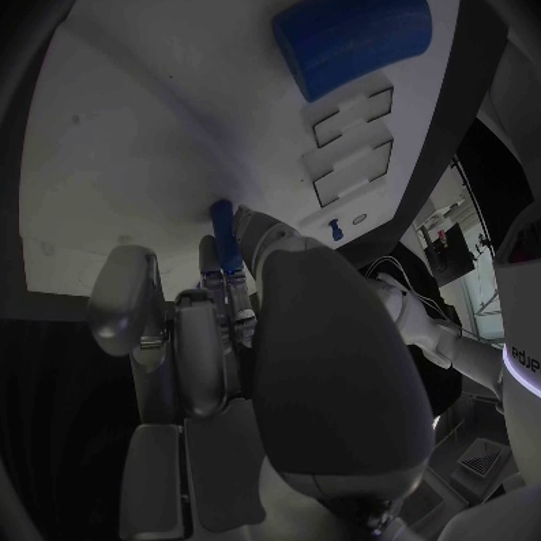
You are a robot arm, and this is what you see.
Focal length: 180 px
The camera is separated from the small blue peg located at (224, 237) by 0.124 m.
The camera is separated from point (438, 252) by 1.260 m.
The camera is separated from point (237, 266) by 0.137 m.
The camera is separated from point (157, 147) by 0.073 m.
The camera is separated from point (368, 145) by 0.111 m.
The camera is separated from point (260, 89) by 0.079 m.
